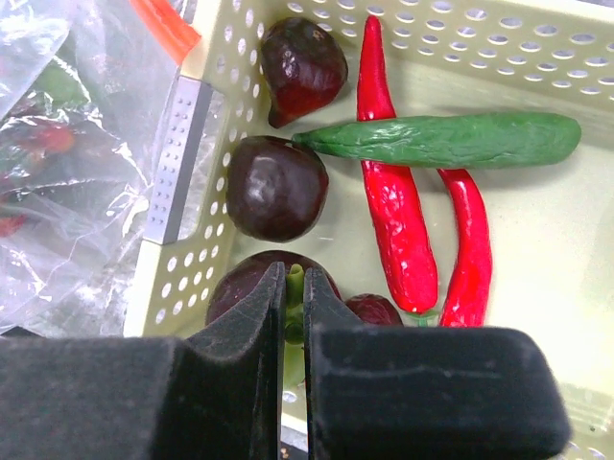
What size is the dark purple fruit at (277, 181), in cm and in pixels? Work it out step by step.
True size ≈ 5.4 cm
Edges: (263, 239), (287, 141)
Size in the image = √((287 - 263)² + (239 - 141)²) = 101 px
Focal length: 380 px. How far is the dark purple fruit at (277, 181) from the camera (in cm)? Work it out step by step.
Depth = focal length · true size / size in the image = 380 · 5.4 / 101 = 20.3 cm
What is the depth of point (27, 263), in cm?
21.2
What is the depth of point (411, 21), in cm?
18.1
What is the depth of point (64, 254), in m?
0.216
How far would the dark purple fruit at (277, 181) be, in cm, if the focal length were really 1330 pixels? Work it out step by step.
Depth = focal length · true size / size in the image = 1330 · 5.4 / 101 = 71.1 cm
